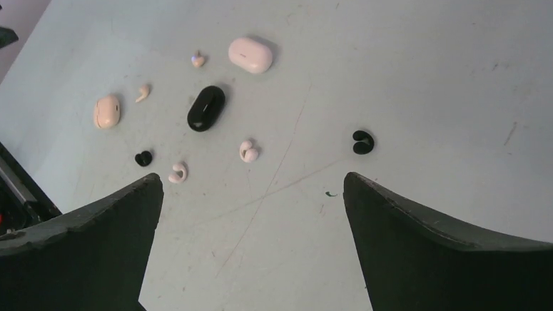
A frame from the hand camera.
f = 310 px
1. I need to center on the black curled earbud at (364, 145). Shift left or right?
My answer: right.
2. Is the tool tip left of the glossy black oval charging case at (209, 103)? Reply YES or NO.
NO
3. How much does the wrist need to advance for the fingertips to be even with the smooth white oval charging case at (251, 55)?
25.9 cm forward.
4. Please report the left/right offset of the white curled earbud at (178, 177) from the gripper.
I'd say 10.0 cm left.
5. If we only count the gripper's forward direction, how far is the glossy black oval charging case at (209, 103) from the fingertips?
Approximately 21.6 cm.
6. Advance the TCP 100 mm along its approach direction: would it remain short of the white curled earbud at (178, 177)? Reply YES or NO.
YES
